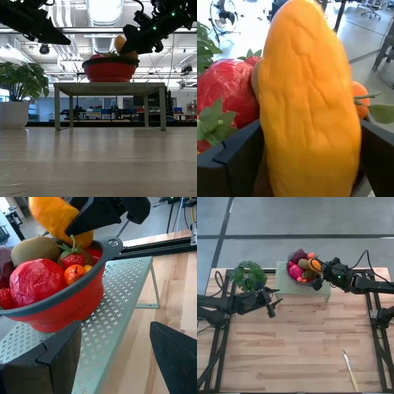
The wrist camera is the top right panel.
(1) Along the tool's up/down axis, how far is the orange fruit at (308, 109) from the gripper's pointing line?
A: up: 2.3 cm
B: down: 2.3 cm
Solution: A
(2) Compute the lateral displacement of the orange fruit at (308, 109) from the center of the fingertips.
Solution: Left: 0.5 cm.
